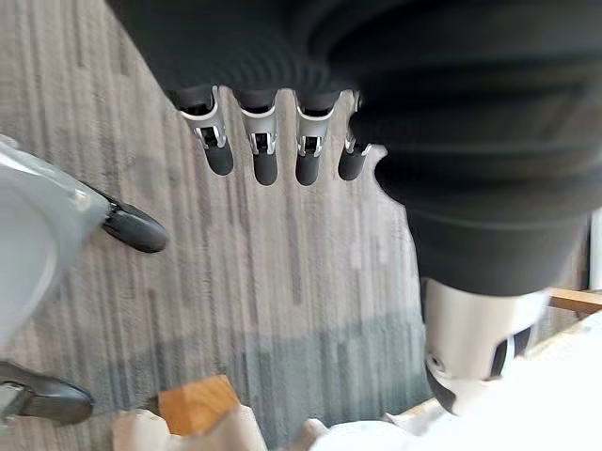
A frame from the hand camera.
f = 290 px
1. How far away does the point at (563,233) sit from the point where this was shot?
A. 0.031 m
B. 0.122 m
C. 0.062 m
C.
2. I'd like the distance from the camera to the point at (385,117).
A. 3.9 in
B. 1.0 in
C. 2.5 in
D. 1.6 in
C.
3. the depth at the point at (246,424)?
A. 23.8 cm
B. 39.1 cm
B.
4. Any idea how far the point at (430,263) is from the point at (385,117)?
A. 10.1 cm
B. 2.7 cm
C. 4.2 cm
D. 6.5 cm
C.
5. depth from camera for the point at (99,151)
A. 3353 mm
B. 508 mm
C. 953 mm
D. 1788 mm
B.
